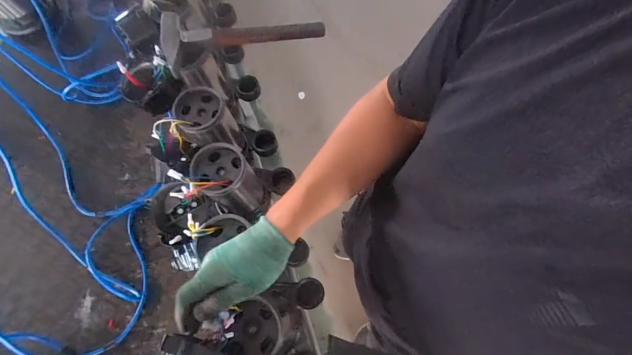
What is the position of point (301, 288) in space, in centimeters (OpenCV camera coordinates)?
(-2.8, 20.9, 58.2)

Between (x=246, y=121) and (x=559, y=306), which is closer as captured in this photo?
(x=559, y=306)

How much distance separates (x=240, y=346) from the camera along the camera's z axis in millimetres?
437

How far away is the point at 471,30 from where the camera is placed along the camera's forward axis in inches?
10.10

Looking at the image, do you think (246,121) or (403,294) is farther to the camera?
(246,121)

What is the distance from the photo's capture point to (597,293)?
16.5 cm

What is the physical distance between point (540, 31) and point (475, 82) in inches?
1.92

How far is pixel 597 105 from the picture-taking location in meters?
0.167

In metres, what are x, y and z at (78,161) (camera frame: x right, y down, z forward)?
(-0.571, -0.040, 0.747)

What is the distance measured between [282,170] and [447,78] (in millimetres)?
443

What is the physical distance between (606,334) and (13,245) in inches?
37.44

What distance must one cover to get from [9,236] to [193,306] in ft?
2.114

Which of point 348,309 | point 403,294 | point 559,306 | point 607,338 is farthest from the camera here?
point 348,309

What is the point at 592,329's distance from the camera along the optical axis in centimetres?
17.1

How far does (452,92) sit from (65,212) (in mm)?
834

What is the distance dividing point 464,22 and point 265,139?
20.22 inches

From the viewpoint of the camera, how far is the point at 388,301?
0.401 meters

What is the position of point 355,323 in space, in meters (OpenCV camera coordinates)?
(0.164, 0.610, 1.292)

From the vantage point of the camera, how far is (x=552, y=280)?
0.614 ft

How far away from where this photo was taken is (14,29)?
2.902 feet

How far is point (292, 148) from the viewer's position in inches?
64.65

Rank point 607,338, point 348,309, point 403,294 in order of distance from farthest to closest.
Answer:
point 348,309, point 403,294, point 607,338

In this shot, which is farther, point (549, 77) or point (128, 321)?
point (128, 321)
